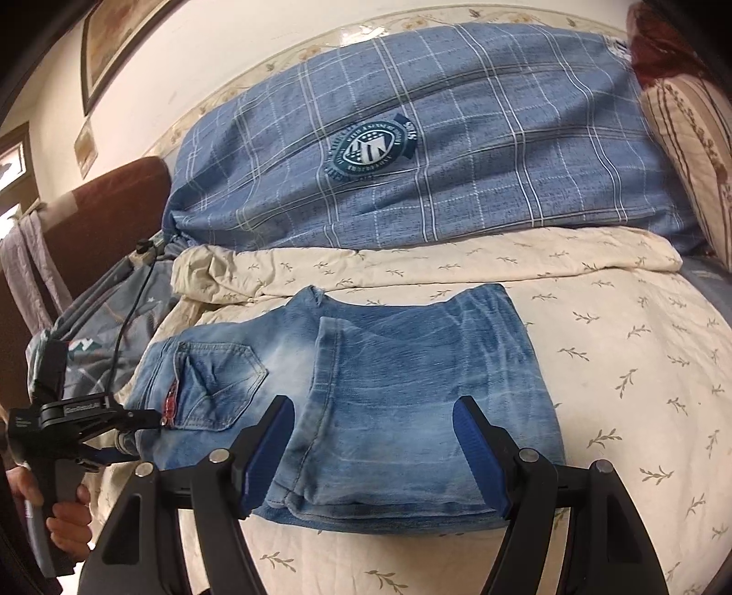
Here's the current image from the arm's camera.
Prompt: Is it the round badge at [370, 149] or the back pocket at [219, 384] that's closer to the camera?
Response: Between the round badge at [370, 149] and the back pocket at [219, 384], the one closer to the camera is the back pocket.

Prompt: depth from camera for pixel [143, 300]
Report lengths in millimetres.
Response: Looking through the camera, pixel [143, 300] is about 414 millimetres away.

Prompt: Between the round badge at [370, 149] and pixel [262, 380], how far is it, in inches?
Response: The distance from pixel [262, 380] to the round badge at [370, 149] is 14.0 inches.

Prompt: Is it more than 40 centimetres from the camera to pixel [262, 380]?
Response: No.

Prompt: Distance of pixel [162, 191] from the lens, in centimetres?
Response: Pixel [162, 191] lies at roughly 77.2 centimetres from the camera.

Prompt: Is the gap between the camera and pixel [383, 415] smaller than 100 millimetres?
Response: No.

